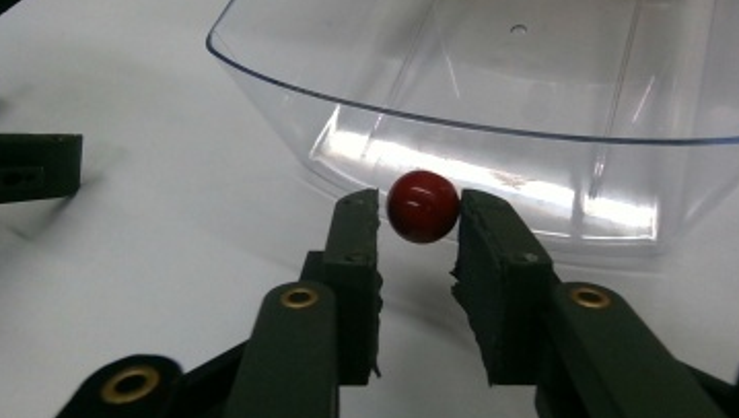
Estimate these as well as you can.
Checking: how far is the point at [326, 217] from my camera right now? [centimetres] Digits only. 15.0
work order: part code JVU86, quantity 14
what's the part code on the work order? the part code is JVU86.
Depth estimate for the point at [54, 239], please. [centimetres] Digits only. 17.2
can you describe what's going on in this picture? a dark gripper has its two jaws on either side of a small, shiny round object. just beyond it is a clear plastic container with a curved rim, all on a plain pale surface. part of another dark object pokes in from the left.
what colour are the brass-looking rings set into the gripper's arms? gold or brassy yellow
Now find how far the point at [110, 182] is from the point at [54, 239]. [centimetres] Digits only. 2.9
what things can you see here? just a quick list a red ball, a clear plastic container, dark gripper jaws, a dark object at the left edge
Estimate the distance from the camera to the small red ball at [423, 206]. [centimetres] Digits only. 8.8
